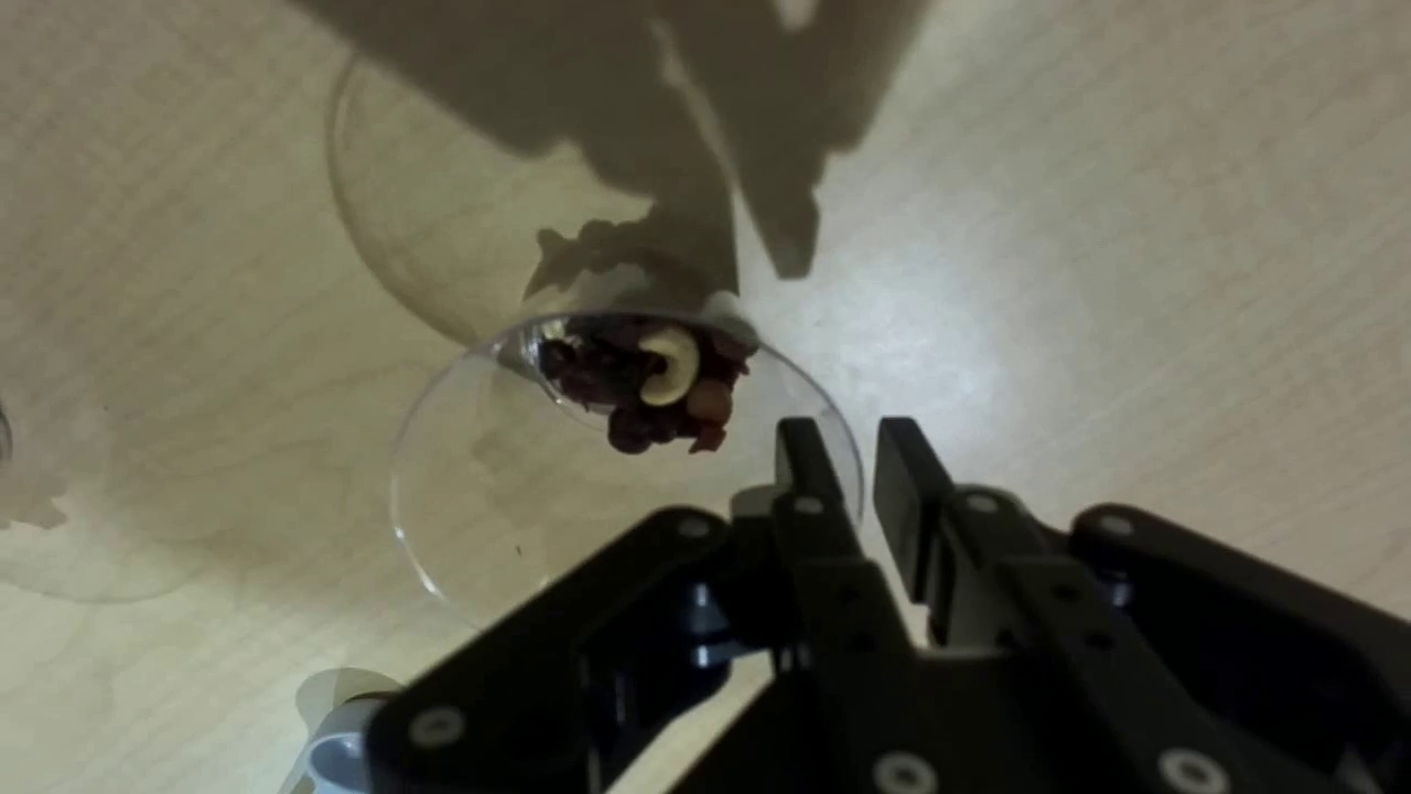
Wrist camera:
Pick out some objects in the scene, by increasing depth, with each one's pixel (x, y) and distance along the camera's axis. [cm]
cashew nut: [668, 349], 17.7 cm
dark red raisin: [618, 330], 18.2 cm
dark red raisin: [665, 424], 18.6 cm

